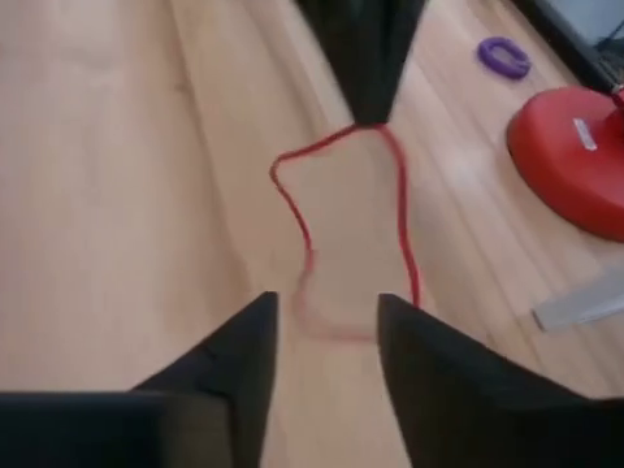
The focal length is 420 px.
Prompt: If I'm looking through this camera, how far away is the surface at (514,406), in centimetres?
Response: 5.5

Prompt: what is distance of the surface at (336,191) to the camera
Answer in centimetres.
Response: 28.3

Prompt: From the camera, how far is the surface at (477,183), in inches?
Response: 12.7

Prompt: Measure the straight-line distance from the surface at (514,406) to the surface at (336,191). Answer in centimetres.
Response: 23.4

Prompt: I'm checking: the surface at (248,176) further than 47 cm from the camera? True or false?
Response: false

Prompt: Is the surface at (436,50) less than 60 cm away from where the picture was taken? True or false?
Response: true

